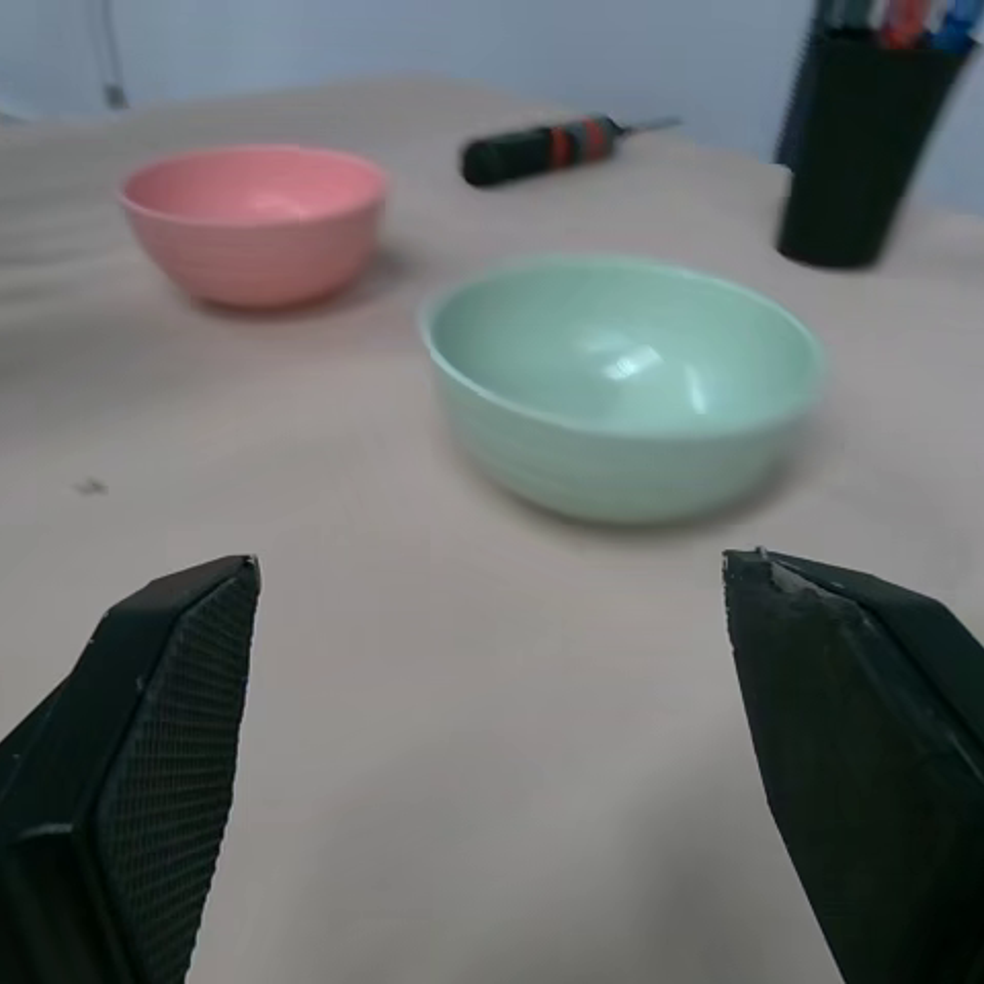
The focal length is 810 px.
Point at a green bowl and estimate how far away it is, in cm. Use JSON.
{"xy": [620, 382], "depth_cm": 31.9}
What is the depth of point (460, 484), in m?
0.295
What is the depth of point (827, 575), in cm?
8.3
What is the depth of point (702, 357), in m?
0.314
